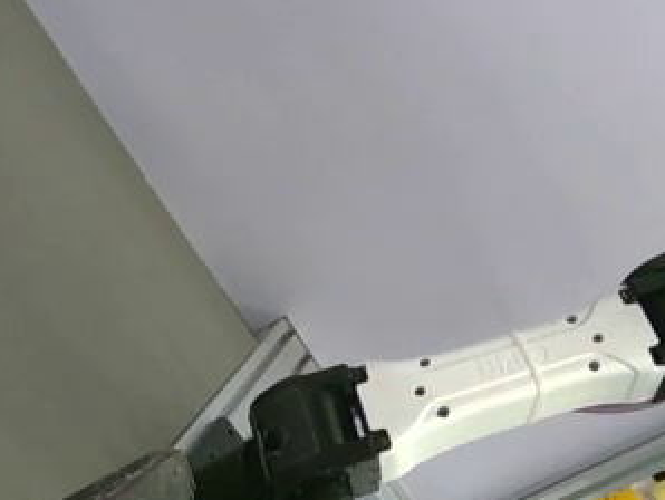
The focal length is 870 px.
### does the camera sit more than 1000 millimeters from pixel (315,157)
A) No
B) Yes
A

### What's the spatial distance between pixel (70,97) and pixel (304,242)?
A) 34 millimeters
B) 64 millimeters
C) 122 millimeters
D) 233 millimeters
D

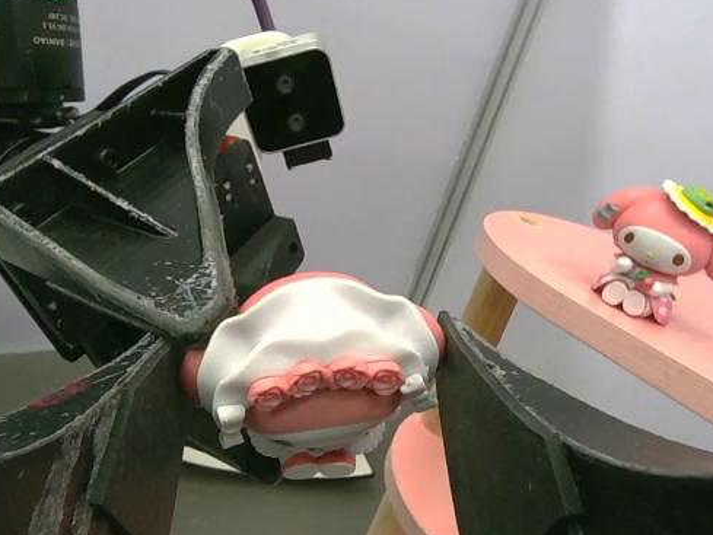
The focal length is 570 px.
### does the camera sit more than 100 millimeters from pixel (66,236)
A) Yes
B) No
A

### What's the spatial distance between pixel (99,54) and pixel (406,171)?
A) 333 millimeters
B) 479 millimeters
B

